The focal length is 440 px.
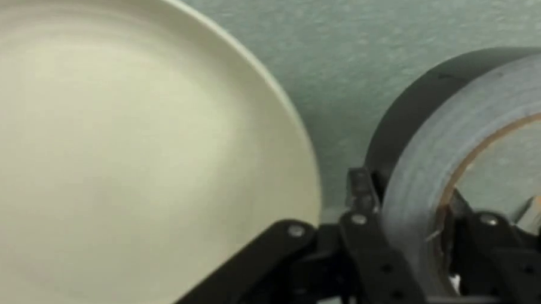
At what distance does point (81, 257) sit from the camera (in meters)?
0.29

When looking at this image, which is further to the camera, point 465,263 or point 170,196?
point 170,196

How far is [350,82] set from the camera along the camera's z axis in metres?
0.25

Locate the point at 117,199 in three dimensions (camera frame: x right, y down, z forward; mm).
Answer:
(-91, 29, 276)

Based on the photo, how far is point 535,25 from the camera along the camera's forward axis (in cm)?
23.4

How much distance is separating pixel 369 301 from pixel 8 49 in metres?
0.23

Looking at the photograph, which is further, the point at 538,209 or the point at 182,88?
the point at 538,209

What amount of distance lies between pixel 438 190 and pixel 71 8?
0.641ft

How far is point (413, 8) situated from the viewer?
0.761 feet

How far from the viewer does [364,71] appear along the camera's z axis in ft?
0.81

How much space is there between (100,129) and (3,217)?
8.6 centimetres

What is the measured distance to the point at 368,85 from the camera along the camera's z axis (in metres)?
0.25

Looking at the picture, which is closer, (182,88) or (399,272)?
(399,272)

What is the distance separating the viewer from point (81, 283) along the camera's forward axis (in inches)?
11.79

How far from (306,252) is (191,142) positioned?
0.16m

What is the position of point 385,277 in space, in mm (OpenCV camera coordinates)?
(25, 27, 93)

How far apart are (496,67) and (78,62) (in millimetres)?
207

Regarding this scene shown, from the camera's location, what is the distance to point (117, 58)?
0.793 ft

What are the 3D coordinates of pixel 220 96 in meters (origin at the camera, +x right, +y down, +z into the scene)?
(-0.027, -0.031, 0.246)

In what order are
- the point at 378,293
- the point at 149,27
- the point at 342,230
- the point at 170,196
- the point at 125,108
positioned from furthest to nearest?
the point at 170,196
the point at 125,108
the point at 149,27
the point at 342,230
the point at 378,293

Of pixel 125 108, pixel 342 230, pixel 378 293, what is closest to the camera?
pixel 378 293

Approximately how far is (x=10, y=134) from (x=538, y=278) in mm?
266

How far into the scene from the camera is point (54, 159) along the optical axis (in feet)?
0.87
